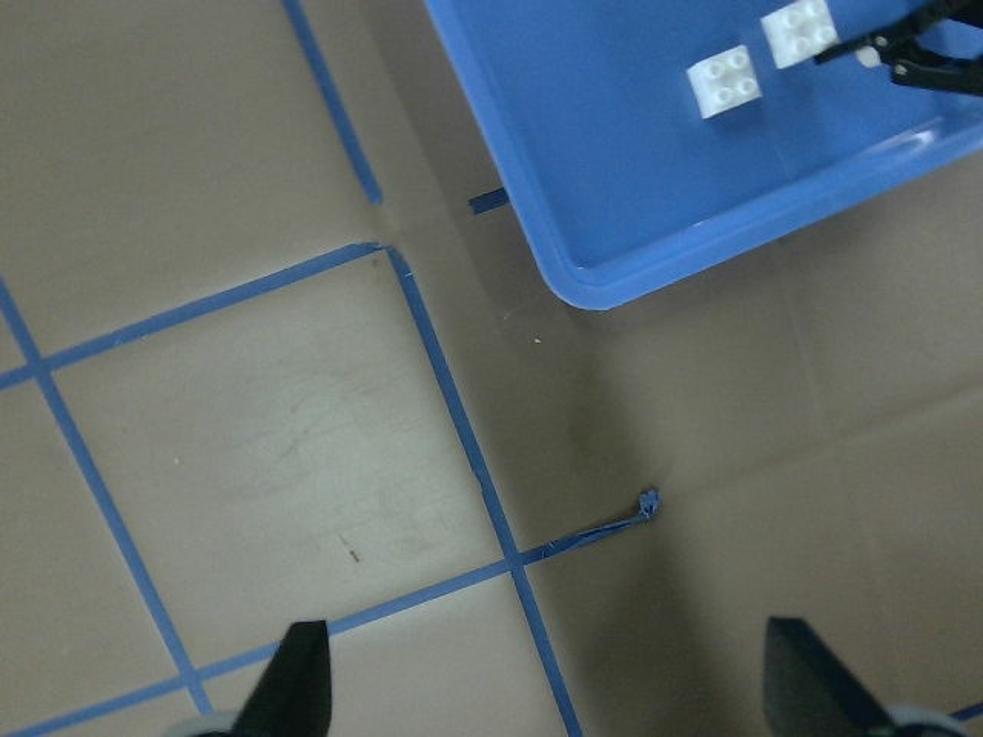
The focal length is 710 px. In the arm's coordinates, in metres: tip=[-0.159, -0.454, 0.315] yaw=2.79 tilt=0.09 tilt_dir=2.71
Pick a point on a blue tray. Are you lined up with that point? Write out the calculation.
Blue tray: pixel (636, 192)
Spot straight below the gripper: (473, 399)
Error right in the image ≈ 0.109 m
Error up in the image ≈ 0.135 m
Image right, in the arm's axes = (cos(yaw), sin(yaw)) = (cos(2.79), sin(2.79)) = (-0.939, 0.344)
Image up, in the arm's axes = (-sin(yaw), cos(yaw)) = (-0.344, -0.939)
Move = error right × image right + error up × image up = 0.109 × (-0.939, 0.344) + 0.135 × (-0.344, -0.939) = (-0.149, -0.089) m
New position = tip + move = (-0.159, -0.454) + (-0.149, -0.089) = (-0.308, -0.543) m
Length of the move = √((-0.149)² + (-0.089)²) = 0.174 m
Lined up (within 0.02 m)? 0.174 ≥ 0.02, so no
